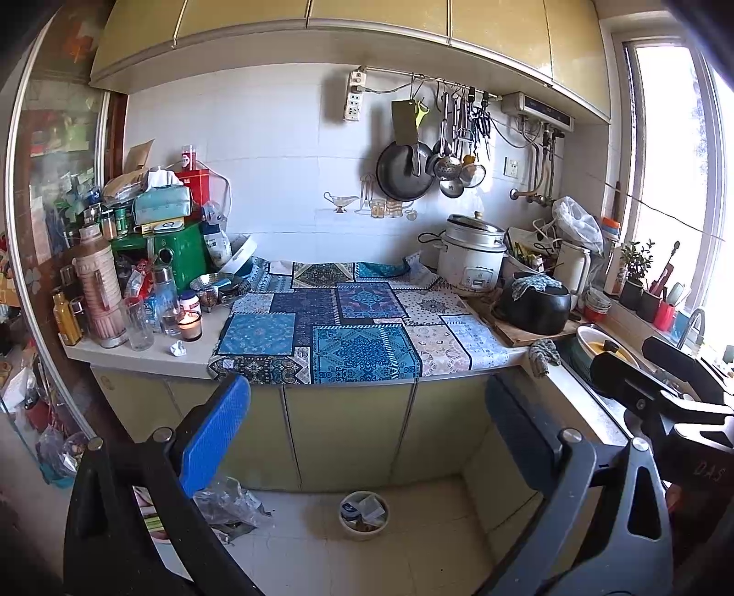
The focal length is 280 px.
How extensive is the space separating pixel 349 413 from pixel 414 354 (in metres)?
0.242

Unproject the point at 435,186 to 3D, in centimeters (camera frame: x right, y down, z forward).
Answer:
(26.5, -43.2, 103.1)

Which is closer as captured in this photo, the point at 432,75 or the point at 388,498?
the point at 432,75

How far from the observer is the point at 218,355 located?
592mm

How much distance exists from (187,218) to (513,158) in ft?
4.323

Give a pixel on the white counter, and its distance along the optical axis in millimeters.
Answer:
(152, 360), 536 millimeters

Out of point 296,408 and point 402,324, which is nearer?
point 296,408

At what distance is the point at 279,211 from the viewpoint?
98.3cm

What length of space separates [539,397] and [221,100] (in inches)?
55.50

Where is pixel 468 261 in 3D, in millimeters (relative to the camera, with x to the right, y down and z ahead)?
(345, -119, 924)

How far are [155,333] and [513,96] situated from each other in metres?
1.491

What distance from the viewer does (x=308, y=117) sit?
2.780ft

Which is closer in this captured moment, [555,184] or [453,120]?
[453,120]

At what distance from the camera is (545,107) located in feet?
2.591

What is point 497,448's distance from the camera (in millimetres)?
787

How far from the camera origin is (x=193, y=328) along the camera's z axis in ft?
2.044

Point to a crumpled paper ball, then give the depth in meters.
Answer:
(178, 350), 0.562 meters

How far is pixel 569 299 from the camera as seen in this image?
28.44 inches

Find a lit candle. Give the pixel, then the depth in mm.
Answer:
(189, 324), 614 mm

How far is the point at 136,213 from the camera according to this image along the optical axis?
0.631 meters
